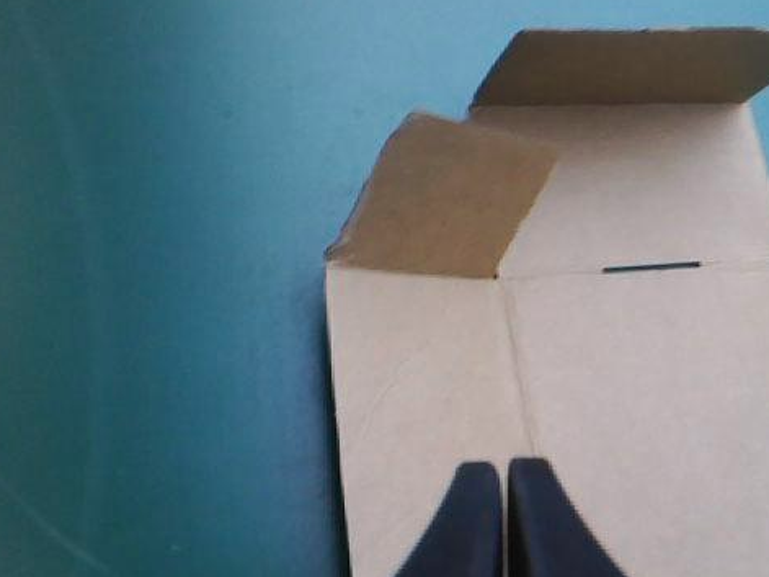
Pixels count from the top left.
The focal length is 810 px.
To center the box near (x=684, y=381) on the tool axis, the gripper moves 0.10 m right and 0.12 m down.
